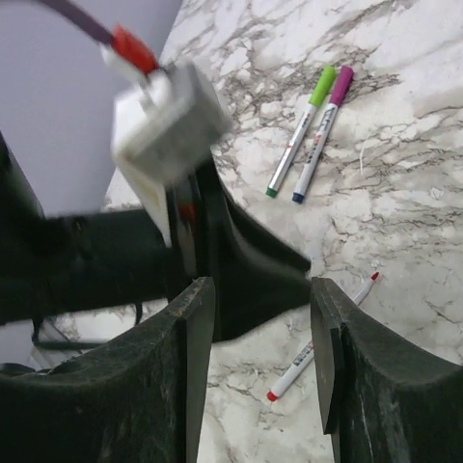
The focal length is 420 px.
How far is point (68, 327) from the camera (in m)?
0.661
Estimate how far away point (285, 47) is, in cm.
49.8
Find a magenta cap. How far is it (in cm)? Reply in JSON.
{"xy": [346, 72], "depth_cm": 39.8}
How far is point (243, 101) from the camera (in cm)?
52.2
